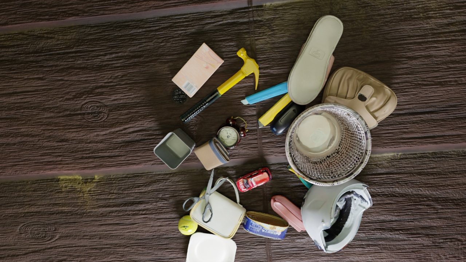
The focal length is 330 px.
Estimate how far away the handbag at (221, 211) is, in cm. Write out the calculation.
Opposite edges: (193, 220), (235, 185)
Physical size across the view ≈ 18.4 cm
Size in pixels = √((235 − 193)² + (220 − 185)²) = 55 px
Depth = focal length × physical size / size in pixels = 330 × 18.4 / 55 = 110.4 cm
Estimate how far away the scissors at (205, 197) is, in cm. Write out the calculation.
Opposite edges: (213, 168), (188, 211)
Physical size across the view ≈ 16.0 cm
Size in pixels = √((213 − 188)² + (211 − 168)²) = 50 px
Depth = focal length × physical size / size in pixels = 330 × 16.0 / 50 = 105.6 cm
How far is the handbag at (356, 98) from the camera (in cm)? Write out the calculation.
Opposite edges: (328, 79), (390, 113)
Physical size across the view ≈ 21.1 cm
Size in pixels = √((390 − 328)² + (113 − 79)²) = 71 px
Depth = focal length × physical size / size in pixels = 330 × 21.1 / 71 = 98.1 cm
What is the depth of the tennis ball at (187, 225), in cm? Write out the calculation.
Opposite edges: (180, 218), (194, 232)
Physical size across the view ≈ 6.7 cm
Size in pixels = √((194 − 180)² + (232 − 218)²) = 20 px
Depth = focal length × physical size / size in pixels = 330 × 6.7 / 20 = 110.5 cm
